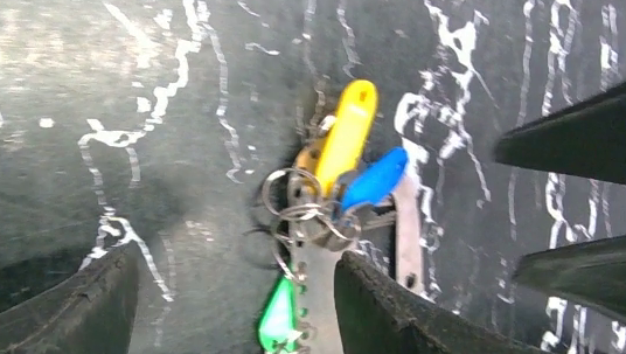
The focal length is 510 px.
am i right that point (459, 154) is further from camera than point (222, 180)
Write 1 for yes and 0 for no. 1
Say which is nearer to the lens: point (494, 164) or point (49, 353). point (49, 353)
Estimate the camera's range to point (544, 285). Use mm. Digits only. 187
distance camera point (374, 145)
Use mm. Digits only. 235
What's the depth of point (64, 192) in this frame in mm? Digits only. 149
